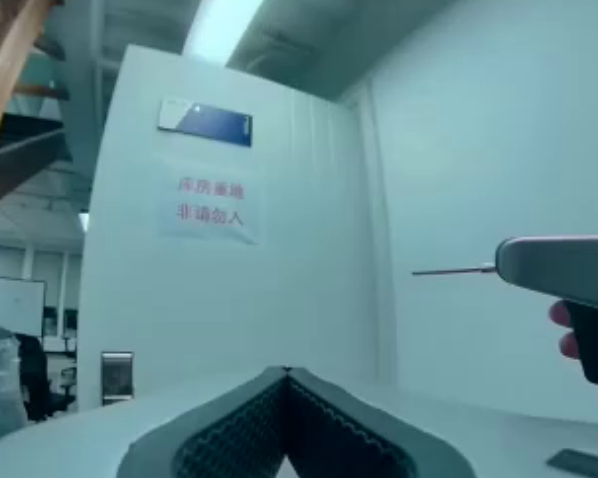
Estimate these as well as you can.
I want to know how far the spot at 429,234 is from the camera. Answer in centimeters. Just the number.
84.9
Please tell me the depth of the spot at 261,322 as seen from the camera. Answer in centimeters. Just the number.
78.1
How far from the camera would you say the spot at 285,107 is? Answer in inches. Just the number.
37.5
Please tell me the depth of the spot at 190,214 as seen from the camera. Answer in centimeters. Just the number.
73.4
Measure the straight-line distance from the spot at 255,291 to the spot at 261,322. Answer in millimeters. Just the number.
87
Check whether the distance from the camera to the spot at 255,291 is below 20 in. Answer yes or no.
no
